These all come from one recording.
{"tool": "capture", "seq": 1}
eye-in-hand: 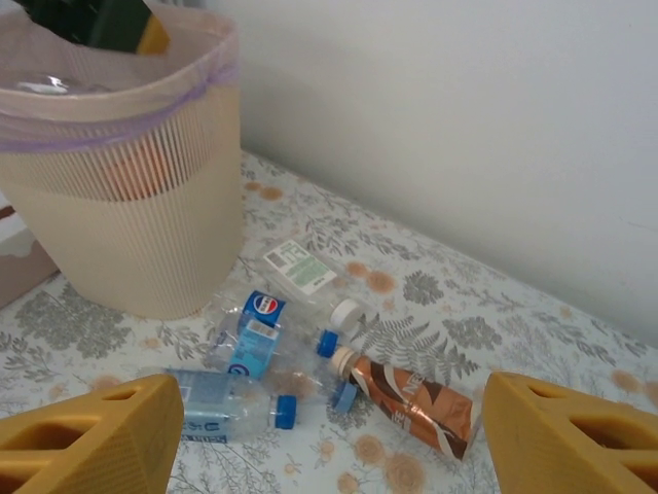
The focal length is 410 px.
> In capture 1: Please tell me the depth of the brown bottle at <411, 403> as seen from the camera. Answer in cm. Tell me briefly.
The brown bottle at <411, 403> sits about 39.5 cm away.
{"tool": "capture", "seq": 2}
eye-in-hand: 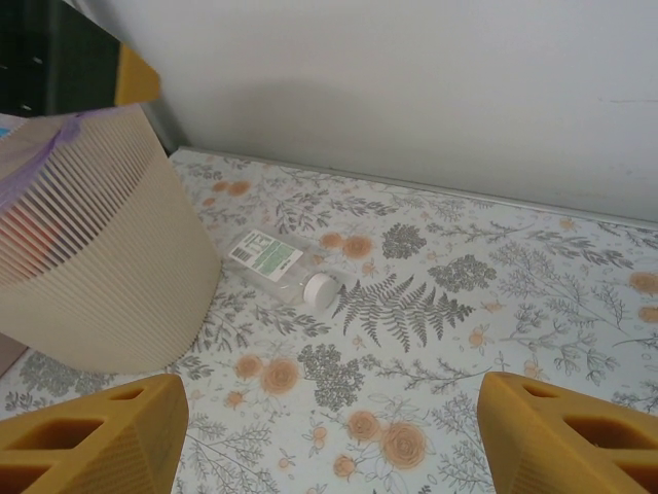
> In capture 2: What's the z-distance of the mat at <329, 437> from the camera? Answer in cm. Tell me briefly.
About 38.6 cm from the camera.
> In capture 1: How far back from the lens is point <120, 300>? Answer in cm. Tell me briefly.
It's roughly 49.9 cm from the lens.
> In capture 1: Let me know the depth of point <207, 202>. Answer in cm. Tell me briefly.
Around 46.0 cm.
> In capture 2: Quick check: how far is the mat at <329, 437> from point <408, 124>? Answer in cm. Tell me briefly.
About 42.6 cm, straight-line.
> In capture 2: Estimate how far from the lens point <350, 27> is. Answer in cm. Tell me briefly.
That's 52.0 cm.
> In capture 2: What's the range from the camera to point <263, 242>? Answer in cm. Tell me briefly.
It's about 52.8 cm away.
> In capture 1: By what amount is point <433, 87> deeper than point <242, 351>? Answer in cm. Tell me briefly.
Depth difference is 16.1 cm.
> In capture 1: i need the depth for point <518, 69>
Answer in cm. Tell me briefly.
I'd say 49.5 cm.
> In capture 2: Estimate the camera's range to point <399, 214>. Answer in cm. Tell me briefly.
Estimated at 56.3 cm.
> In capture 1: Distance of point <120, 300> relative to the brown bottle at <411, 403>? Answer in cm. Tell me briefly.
36.5 cm
